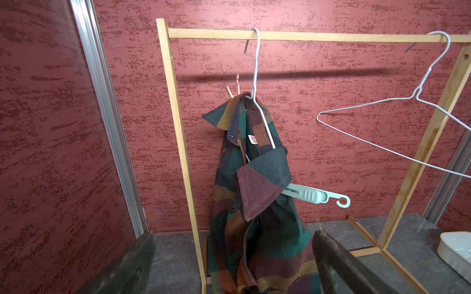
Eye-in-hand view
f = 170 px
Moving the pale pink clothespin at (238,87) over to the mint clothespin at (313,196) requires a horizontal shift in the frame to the right.
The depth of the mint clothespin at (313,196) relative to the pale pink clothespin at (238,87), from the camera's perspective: closer.
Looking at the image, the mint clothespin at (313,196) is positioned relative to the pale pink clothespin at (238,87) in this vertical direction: down.
